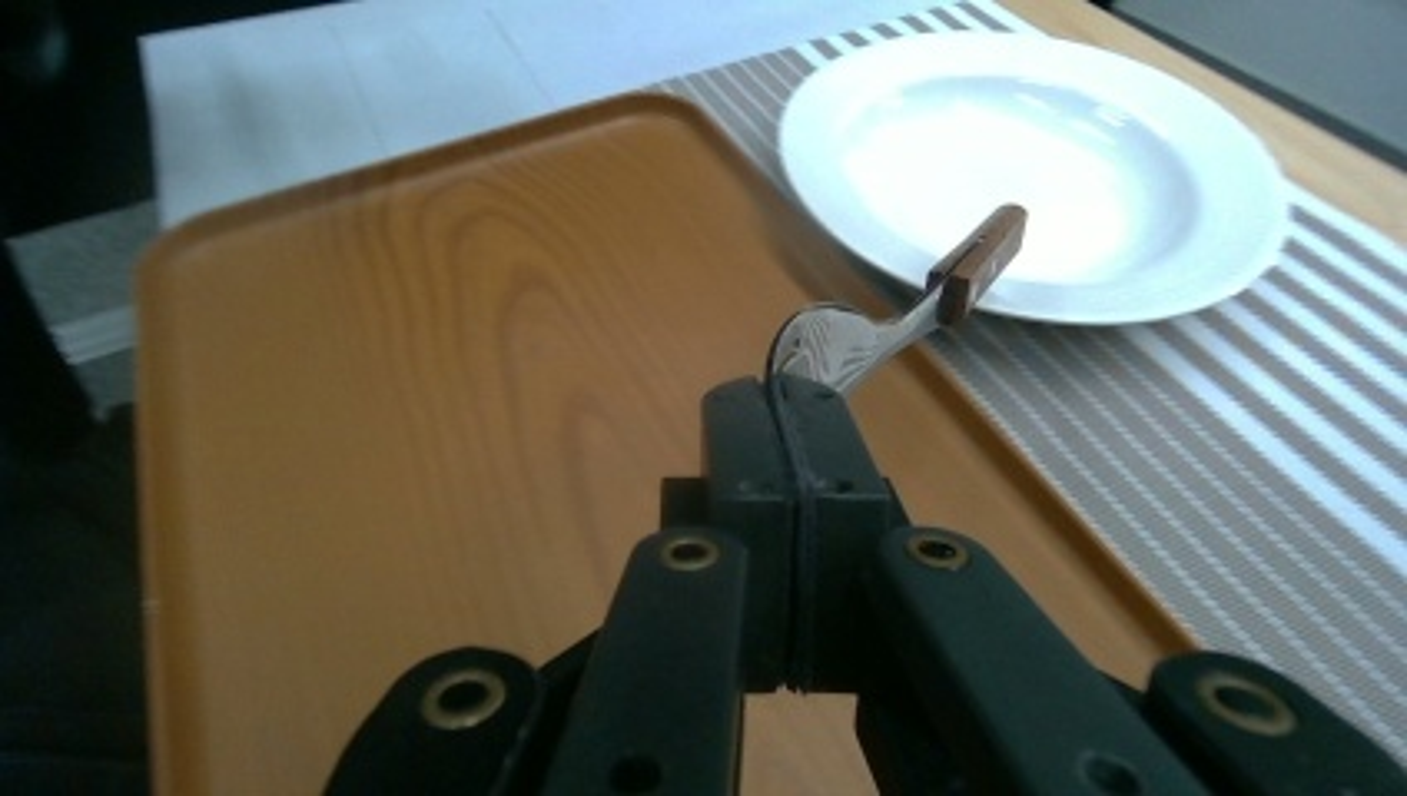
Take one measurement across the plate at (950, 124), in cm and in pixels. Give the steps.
Physical size ≈ 21.2 cm
Edge pixels: (780, 127), (1285, 228)
Apparent size = √((1285 − 780)² + (228 − 127)²) = 515 px
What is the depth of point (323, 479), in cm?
24.9
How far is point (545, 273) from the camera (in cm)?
31.0
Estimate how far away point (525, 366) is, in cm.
27.9
